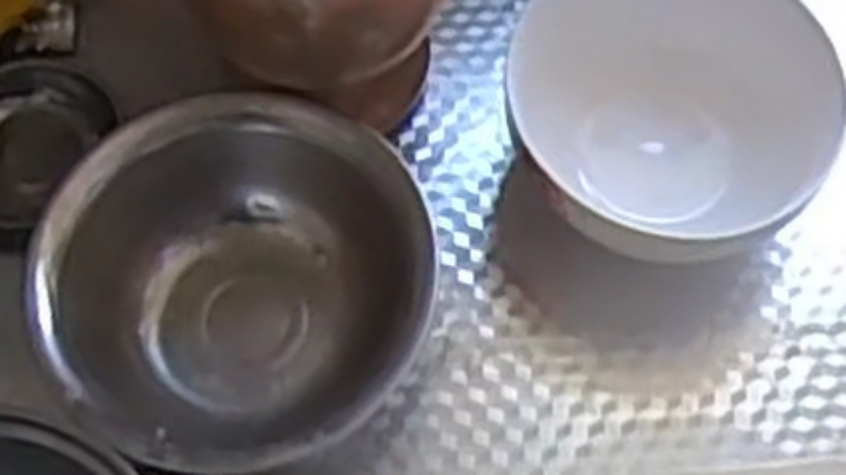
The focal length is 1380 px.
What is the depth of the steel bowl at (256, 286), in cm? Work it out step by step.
Opposite edges: (24, 284), (435, 284)
True span ≈ 15.2 cm
Span in the image = 435 − 24 = 411 px
Distance from the camera = focal length × true span / span in the image = 1380 × 15.2 / 411 = 51.0 cm
